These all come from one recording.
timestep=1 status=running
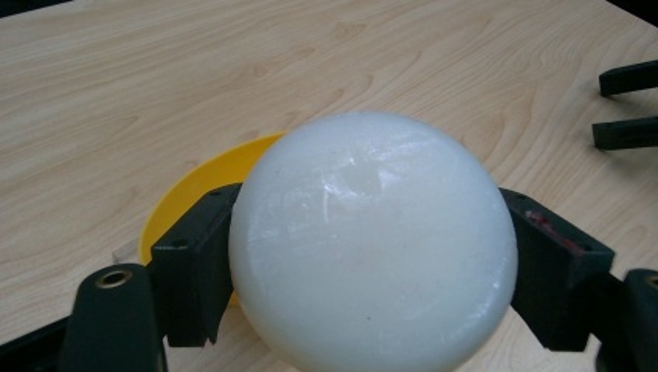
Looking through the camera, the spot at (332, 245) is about six centimetres away.
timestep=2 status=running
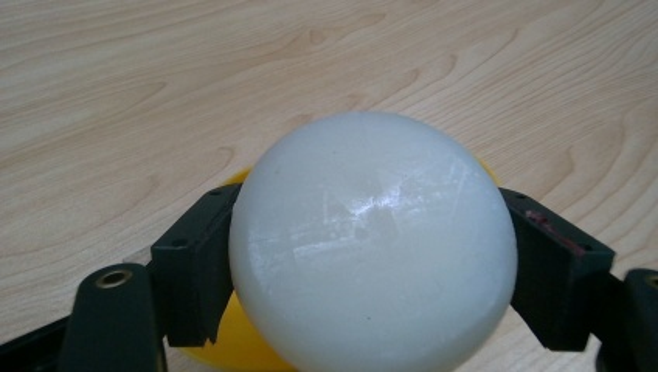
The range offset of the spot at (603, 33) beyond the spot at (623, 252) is eight centimetres.
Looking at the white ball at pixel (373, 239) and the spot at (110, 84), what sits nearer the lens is the white ball at pixel (373, 239).
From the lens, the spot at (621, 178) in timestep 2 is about twenty centimetres away.
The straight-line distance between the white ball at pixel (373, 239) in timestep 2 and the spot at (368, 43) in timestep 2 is twenty centimetres.
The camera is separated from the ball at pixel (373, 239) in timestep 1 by six centimetres.
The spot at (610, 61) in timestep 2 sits twenty-five centimetres from the camera.
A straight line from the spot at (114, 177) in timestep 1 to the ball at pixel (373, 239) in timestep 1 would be twenty-two centimetres long.
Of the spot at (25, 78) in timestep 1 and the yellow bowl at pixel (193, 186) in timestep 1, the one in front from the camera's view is the yellow bowl at pixel (193, 186) in timestep 1.
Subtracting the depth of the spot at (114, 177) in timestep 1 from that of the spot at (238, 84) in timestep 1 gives six centimetres.
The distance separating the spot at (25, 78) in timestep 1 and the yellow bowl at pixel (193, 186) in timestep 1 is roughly twenty-two centimetres.
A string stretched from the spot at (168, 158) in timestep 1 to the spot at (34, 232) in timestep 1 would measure nine centimetres.
